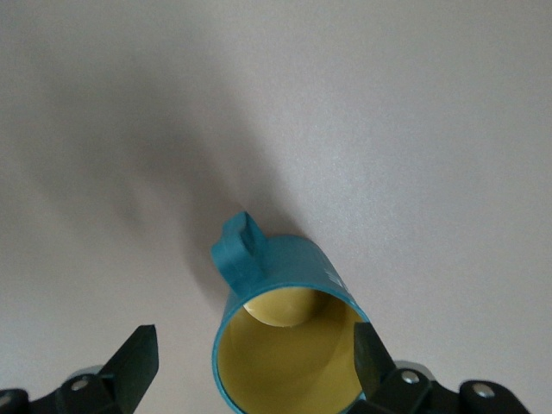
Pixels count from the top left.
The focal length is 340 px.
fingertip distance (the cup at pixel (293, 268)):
3.6 centimeters
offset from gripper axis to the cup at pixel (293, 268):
right 1.9 centimeters, then up 2.7 centimeters
